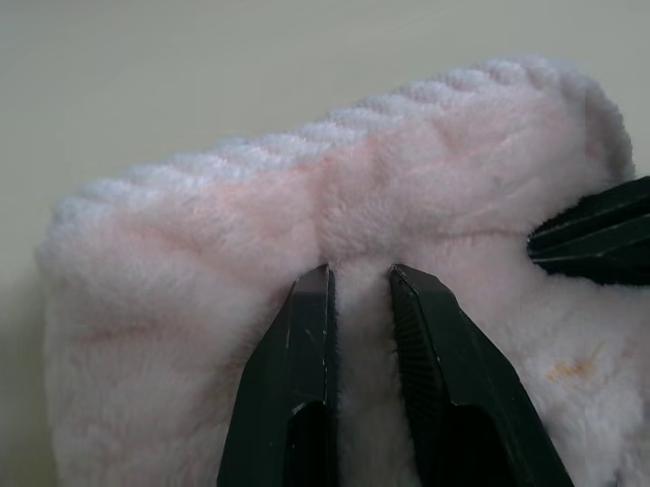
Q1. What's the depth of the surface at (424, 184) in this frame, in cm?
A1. 10.4 centimeters.

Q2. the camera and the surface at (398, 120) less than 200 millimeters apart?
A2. Yes.

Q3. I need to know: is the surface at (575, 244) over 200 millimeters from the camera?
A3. No.

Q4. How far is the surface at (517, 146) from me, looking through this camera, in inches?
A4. 4.5 inches.

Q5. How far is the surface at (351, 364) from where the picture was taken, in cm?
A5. 9.0 centimeters.

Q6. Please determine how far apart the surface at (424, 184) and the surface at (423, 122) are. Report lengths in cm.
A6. 2.0 centimeters.

